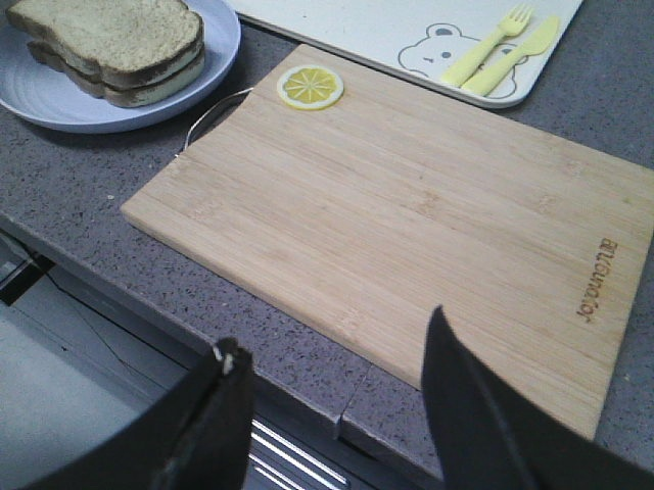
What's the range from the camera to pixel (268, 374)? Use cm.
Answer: Approximately 30.5 cm.
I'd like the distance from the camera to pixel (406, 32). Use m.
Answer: Approximately 0.513 m.
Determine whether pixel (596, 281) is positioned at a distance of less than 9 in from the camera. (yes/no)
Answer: No.
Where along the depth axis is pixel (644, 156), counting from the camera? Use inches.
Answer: Approximately 16.3 in.
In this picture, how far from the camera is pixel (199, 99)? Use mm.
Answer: Approximately 428 mm.
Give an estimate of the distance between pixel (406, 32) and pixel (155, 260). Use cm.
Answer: Approximately 34.0 cm.
